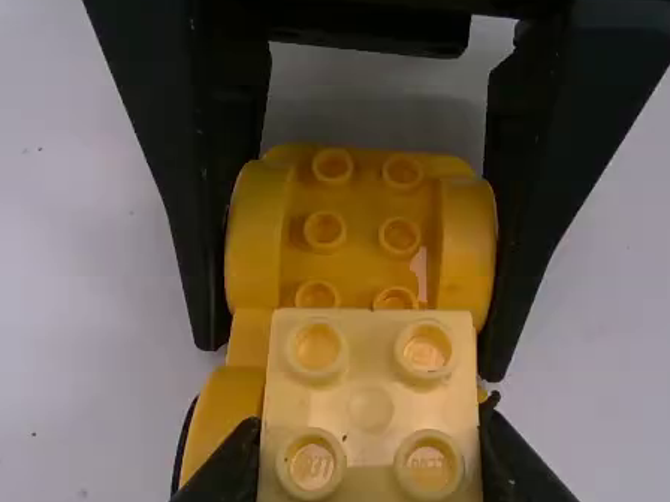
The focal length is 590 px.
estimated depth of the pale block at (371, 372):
3.5 inches
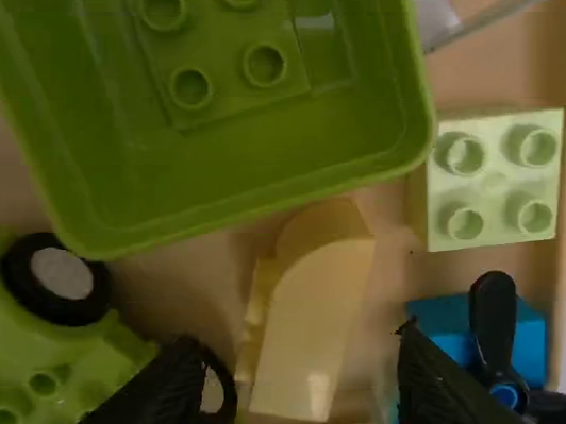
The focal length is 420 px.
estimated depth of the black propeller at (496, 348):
4.0 inches
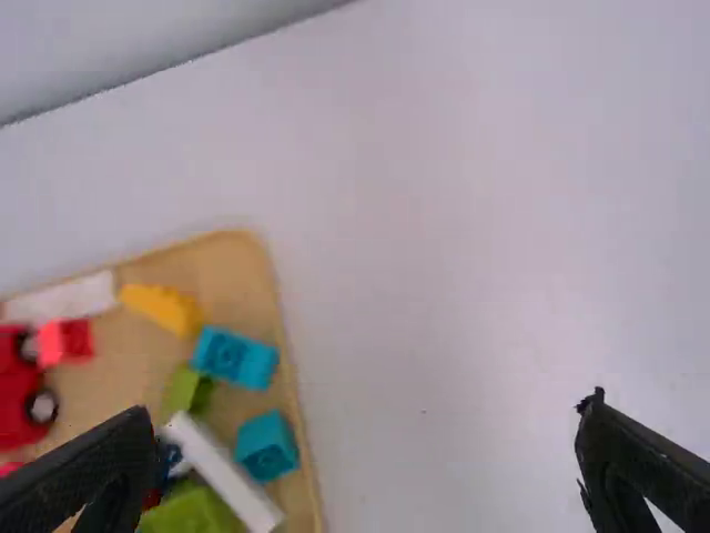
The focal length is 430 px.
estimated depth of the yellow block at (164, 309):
12.3 inches
